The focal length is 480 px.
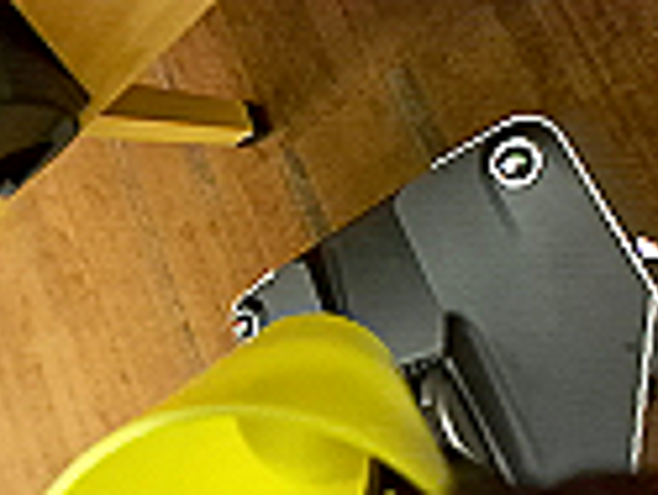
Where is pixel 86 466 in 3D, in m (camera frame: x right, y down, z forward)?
(-0.056, 0.051, 0.111)

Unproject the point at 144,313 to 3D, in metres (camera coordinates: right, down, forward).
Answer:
(-0.592, 0.212, 1.548)

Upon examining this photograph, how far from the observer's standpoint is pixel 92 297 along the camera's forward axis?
1744 mm

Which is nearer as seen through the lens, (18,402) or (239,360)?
(239,360)

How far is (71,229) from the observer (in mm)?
1762

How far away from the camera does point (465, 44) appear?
0.83 meters

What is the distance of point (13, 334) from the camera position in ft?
7.32

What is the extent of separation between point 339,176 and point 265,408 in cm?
93.8

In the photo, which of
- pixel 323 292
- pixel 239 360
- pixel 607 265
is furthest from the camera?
pixel 323 292

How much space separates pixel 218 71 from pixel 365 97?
446mm

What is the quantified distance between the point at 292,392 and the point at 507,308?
503mm

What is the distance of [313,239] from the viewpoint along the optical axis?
109.0 centimetres

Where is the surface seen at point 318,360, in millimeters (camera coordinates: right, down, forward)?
(-3, 31, 129)

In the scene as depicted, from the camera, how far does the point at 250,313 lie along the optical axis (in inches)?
33.07

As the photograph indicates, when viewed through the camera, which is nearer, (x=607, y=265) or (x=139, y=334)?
(x=607, y=265)

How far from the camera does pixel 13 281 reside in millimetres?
2150

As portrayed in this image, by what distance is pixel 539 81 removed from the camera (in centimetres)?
76.6

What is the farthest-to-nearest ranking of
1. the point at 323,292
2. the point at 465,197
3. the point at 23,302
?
the point at 23,302
the point at 323,292
the point at 465,197

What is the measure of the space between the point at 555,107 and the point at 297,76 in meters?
0.55

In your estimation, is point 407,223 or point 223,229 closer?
point 407,223

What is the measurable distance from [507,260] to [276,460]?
1.555 ft

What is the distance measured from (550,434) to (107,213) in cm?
148.5

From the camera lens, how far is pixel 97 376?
5.922ft
